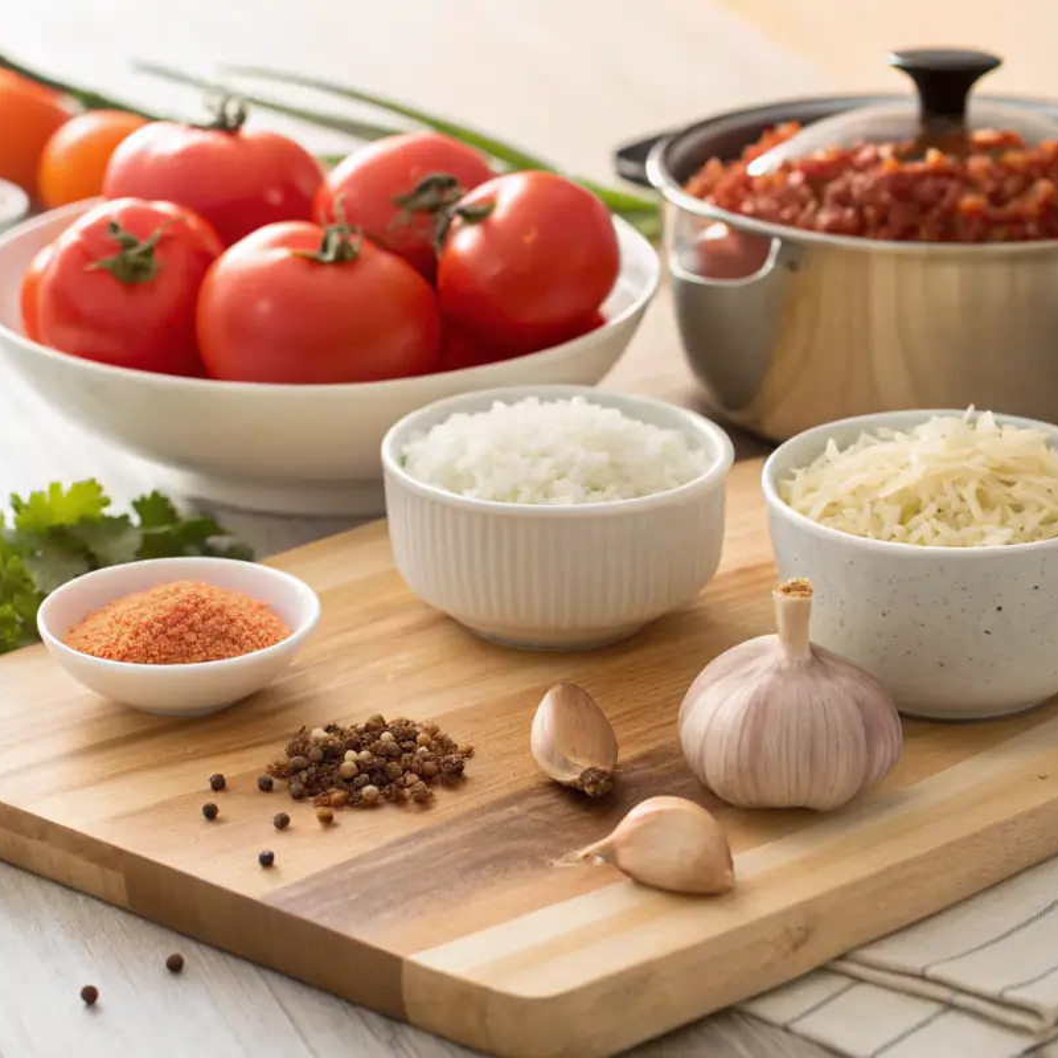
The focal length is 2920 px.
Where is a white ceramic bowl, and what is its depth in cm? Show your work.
Position in the image: (253, 414)
Edge pixels: (25, 381), (597, 381)
Span in the image = 597 - 25 = 572 px
Physical span ≈ 18.3 cm
Depth = focal length × physical span / span in the image = 2920 × 18.3 / 572 = 93.4 cm
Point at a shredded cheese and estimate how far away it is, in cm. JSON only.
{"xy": [954, 484], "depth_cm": 81.5}
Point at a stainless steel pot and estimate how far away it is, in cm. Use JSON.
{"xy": [966, 299], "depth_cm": 92.8}
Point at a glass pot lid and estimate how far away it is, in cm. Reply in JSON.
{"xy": [943, 118], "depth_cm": 98.8}
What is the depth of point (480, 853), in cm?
76.2
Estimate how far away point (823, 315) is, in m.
0.945
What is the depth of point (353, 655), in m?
0.859
